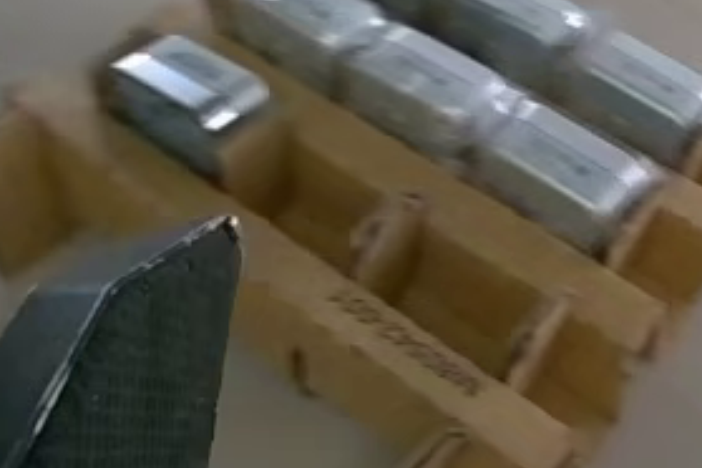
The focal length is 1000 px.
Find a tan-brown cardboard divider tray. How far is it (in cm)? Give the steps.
Position in the image: (368, 290)
Opposite edges: (125, 40), (612, 422)
Apparent size = sqrt((612 - 125)**2 + (422 - 40)**2) = 619 px
Physical size ~ 17.2 cm
Distance from the camera = focal length * physical size / apparent size = 1000 * 17.2 / 619 = 27.8 cm
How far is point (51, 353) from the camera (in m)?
0.068
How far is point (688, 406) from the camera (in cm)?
27.1
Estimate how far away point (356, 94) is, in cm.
28.6
